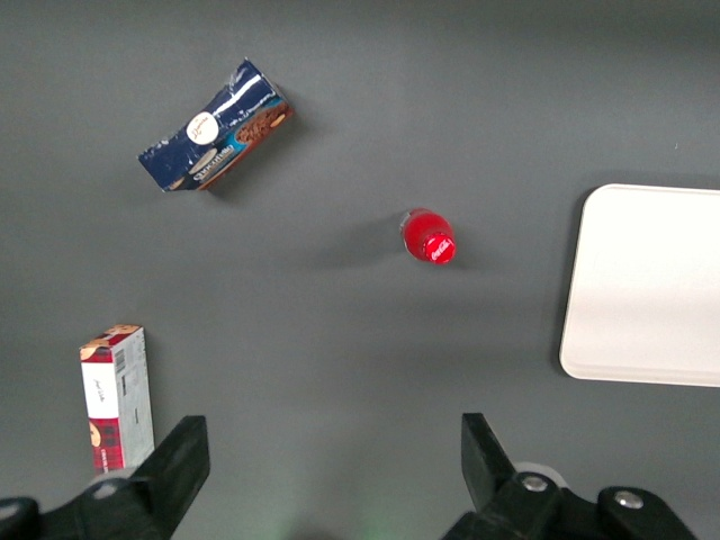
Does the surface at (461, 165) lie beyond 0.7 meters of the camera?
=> no
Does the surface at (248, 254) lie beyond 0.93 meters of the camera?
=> no
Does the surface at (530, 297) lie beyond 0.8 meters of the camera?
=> no
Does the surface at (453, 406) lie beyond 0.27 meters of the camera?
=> yes
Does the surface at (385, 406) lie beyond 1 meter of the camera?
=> no
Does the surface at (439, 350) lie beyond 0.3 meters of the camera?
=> yes
